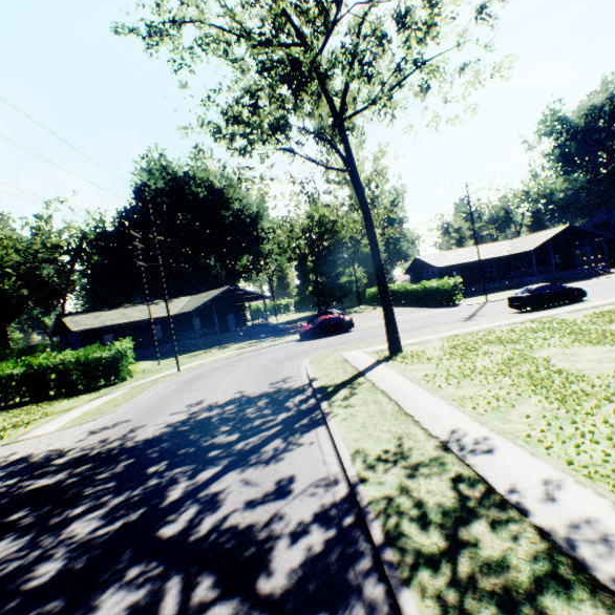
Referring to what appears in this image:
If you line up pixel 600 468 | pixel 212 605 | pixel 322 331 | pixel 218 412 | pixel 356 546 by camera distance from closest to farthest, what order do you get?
pixel 212 605 < pixel 356 546 < pixel 600 468 < pixel 218 412 < pixel 322 331

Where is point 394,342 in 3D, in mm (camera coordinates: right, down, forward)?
(4390, 1770, 16918)

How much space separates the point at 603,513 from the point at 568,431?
8.82 ft

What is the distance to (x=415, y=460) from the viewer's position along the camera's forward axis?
6648 millimetres

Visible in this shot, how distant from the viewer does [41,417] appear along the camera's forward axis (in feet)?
58.0

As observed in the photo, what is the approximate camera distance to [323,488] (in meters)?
6.52

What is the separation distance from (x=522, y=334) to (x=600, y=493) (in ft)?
42.6

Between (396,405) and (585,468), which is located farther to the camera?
(396,405)

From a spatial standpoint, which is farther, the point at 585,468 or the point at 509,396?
the point at 509,396

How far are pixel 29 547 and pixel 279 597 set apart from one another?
527 centimetres

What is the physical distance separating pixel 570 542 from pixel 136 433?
39.8 ft

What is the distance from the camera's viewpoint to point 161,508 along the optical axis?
22.8ft

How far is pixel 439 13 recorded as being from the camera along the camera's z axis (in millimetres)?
10169

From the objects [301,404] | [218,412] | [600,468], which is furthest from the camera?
[218,412]

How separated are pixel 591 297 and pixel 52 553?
2967 centimetres

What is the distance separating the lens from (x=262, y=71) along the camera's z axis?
1374 centimetres

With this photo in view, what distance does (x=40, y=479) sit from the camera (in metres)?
9.64

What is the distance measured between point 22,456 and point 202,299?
3026cm

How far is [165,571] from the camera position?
17.0 ft

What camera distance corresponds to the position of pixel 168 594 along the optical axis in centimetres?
475

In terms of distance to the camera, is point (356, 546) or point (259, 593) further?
point (356, 546)

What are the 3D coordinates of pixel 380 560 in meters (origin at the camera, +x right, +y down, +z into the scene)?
(0.96, 3.33, 4.50)

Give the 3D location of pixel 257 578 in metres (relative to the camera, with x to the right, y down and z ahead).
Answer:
(-0.67, 3.68, 4.71)
